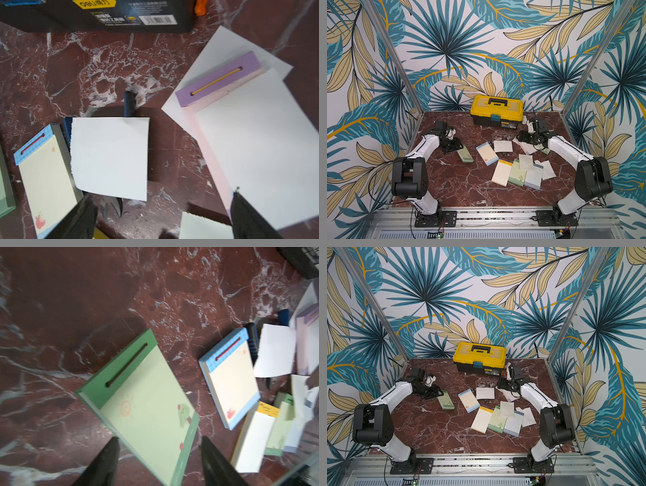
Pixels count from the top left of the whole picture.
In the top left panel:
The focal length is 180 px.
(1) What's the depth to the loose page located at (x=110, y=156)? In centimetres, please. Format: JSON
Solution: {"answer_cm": 23.4}
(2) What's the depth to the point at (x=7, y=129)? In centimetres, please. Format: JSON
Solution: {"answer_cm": 34.3}
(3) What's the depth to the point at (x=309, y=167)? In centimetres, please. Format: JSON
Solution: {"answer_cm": 16.2}
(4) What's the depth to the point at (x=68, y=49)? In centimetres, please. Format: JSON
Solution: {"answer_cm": 29.7}
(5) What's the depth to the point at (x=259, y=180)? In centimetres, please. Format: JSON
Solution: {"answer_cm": 17.6}
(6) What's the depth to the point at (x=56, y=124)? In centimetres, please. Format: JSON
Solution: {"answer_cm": 28.5}
